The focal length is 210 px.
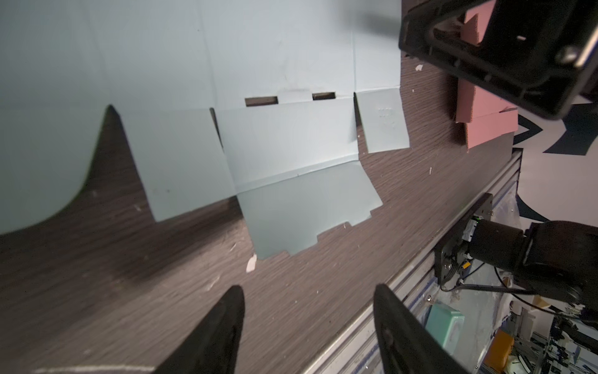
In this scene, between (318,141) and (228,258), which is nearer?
(228,258)

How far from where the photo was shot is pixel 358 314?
0.223 m

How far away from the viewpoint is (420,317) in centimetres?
30.6

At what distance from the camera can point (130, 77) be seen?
0.089 meters

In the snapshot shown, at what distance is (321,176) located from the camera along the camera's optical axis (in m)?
0.152

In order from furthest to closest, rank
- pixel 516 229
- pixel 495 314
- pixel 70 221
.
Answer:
1. pixel 495 314
2. pixel 516 229
3. pixel 70 221

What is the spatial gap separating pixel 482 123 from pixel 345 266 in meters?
0.308

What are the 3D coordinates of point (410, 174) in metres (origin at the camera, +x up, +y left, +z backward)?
(0.004, -0.116, -0.235)

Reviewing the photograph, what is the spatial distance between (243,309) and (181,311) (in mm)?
49

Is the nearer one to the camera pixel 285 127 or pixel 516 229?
pixel 285 127

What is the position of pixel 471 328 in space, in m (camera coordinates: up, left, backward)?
(-0.333, -0.390, -0.495)

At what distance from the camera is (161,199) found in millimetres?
103

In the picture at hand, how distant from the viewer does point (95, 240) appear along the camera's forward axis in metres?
0.093

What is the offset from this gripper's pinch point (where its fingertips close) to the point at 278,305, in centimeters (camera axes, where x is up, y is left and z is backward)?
(-4.0, 2.1, -6.5)

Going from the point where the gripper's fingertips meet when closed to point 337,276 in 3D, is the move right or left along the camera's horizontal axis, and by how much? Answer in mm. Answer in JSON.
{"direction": "right", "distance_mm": 29}

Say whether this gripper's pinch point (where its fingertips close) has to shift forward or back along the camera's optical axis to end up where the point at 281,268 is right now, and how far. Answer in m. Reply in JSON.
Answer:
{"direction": "forward", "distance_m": 0.060}

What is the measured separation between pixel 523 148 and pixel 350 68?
23.34 inches

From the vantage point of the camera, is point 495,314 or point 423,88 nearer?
point 423,88

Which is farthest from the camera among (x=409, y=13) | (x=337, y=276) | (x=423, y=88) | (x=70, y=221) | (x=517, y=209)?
(x=517, y=209)

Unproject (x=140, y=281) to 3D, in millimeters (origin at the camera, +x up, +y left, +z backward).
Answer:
(-49, 84, -105)

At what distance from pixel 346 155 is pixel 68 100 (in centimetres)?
15.3

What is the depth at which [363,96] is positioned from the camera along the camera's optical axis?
0.542 ft

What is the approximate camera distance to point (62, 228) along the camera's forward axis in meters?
0.086

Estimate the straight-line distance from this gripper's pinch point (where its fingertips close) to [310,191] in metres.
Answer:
0.064

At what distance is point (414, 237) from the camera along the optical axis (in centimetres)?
26.6

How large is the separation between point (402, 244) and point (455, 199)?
13.9cm

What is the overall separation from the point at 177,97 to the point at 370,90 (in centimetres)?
13.7
